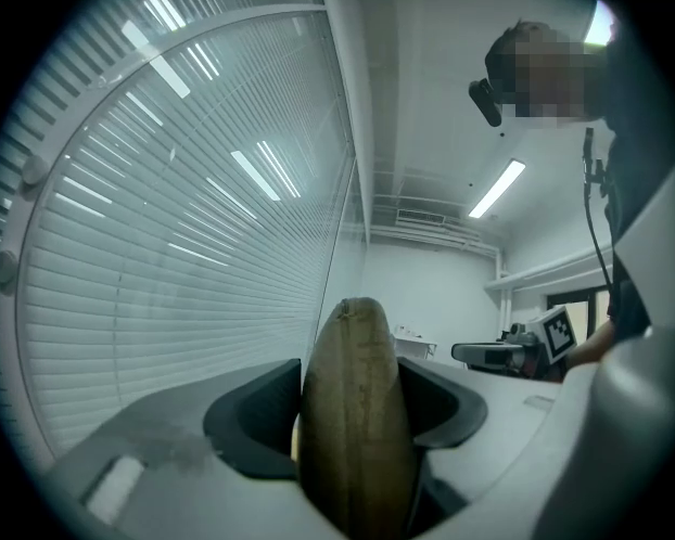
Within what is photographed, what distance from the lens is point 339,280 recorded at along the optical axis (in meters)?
1.359

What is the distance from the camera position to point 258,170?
1.281 ft

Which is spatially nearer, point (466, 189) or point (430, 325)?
point (466, 189)

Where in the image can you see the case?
(357, 428)

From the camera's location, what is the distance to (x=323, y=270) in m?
0.990

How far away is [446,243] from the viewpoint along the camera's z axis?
2756mm

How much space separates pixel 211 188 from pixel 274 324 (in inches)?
18.52

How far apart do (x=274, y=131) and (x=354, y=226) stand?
1299mm

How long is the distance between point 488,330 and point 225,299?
4118 millimetres

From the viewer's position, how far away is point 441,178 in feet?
7.226

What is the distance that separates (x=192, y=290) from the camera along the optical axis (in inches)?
10.44

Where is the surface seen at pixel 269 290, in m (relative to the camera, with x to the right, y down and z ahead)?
(-0.226, 0.066, 0.523)

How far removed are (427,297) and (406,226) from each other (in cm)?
140.2

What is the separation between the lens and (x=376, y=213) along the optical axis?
3.140 meters

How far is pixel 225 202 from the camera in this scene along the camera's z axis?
315 millimetres

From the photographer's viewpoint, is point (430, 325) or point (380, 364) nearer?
point (380, 364)

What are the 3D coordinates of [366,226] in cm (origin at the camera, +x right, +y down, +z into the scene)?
(43.7, -67.4, 243.9)

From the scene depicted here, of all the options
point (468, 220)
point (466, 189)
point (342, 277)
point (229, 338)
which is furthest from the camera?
point (468, 220)
